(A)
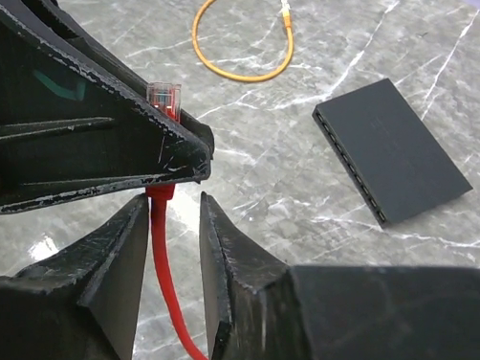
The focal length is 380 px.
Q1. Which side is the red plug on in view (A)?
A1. left

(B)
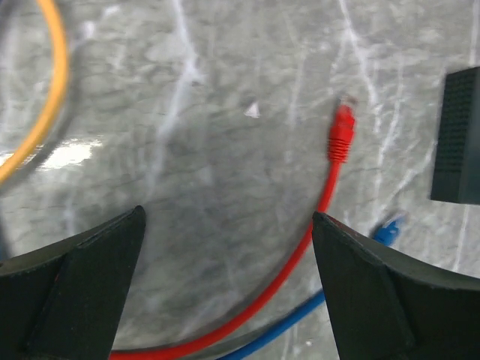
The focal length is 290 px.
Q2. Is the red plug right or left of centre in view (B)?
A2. right

